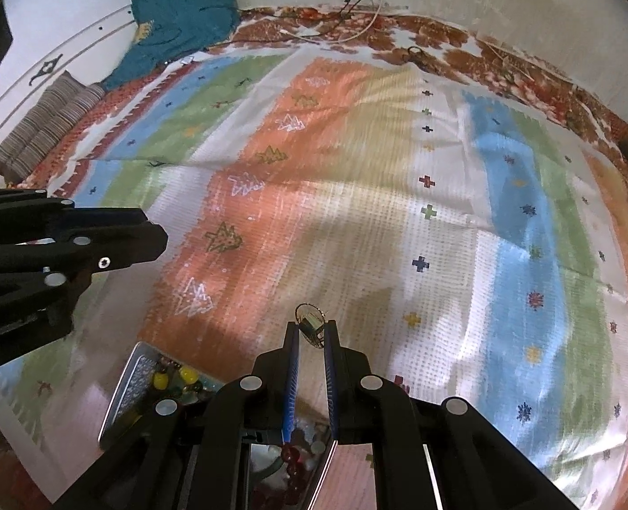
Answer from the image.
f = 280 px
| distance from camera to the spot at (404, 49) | 0.512 m. |
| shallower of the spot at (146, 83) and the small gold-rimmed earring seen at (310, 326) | The small gold-rimmed earring seen at (310, 326). |
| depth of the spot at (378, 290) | 0.230 m. |
